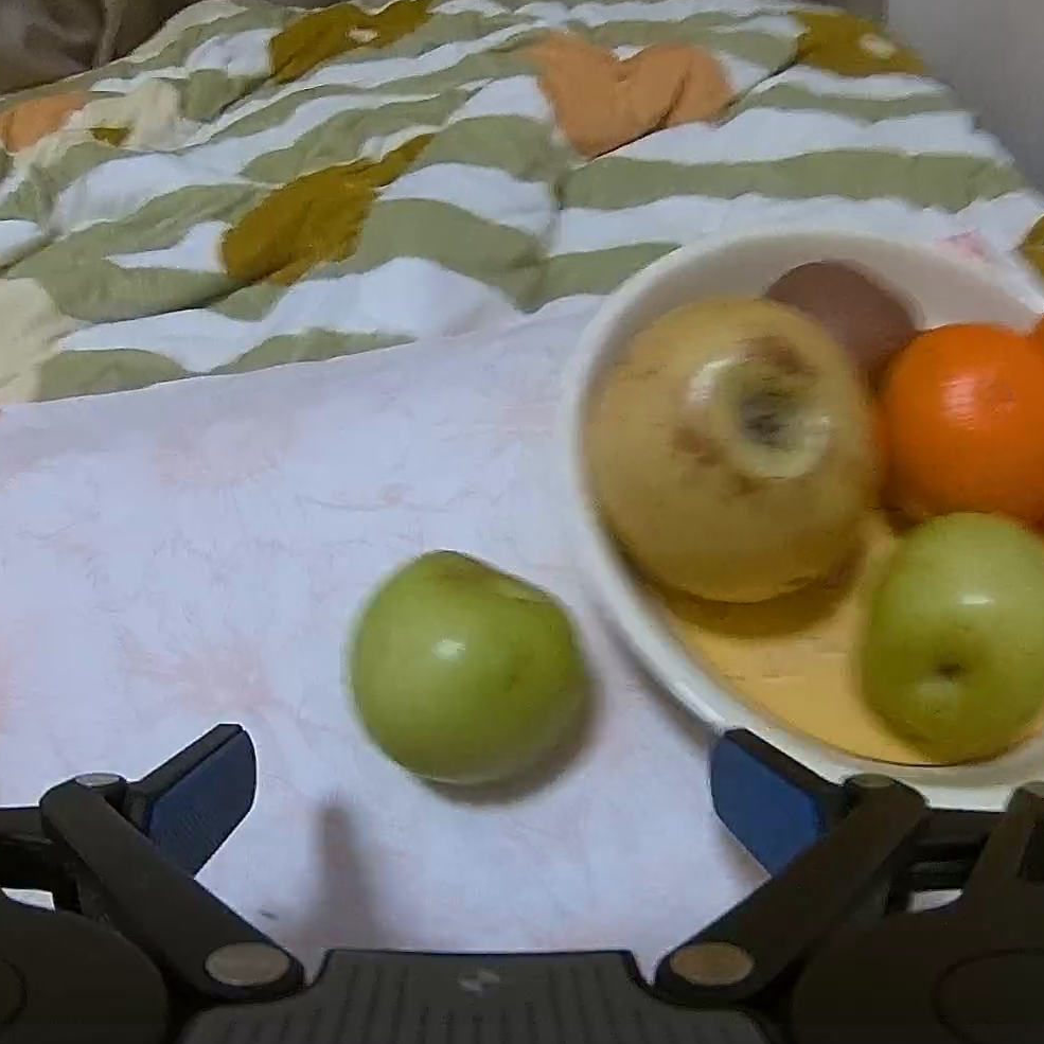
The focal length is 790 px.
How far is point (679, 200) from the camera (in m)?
0.62
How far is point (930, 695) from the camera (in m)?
0.15
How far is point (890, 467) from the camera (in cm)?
18.7
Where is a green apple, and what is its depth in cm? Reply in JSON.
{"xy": [467, 683], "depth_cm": 16.1}
